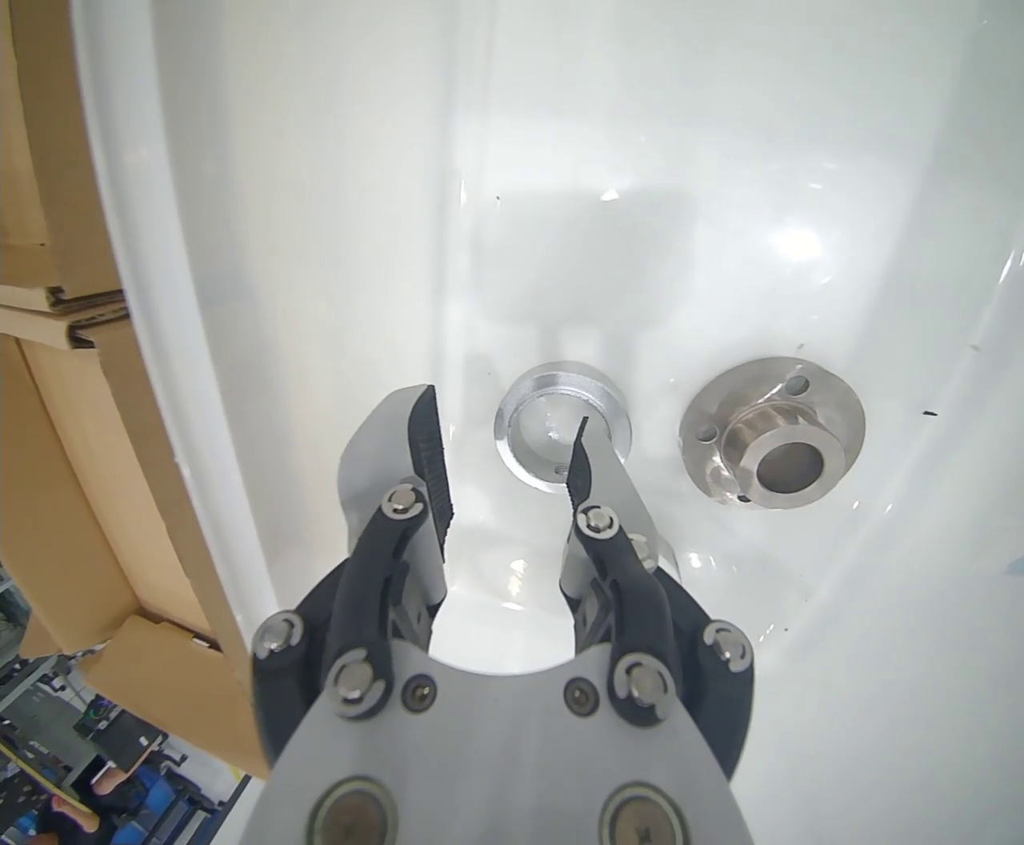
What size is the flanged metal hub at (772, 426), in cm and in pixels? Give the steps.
Real size ≈ 4.9 cm
Edges: (772, 358), (772, 508)
Apparent size = 508 - 358 = 150 px
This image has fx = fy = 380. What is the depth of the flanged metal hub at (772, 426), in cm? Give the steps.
Distance from the camera = focal length × real size / apparent size = 380 × 4.9 / 150 = 12.4 cm
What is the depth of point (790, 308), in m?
0.116
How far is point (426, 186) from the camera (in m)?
0.127
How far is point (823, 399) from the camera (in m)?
0.116
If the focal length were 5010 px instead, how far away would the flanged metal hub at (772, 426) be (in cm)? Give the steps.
Distance from the camera = focal length × real size / apparent size = 5010 × 4.9 / 150 = 163.7 cm
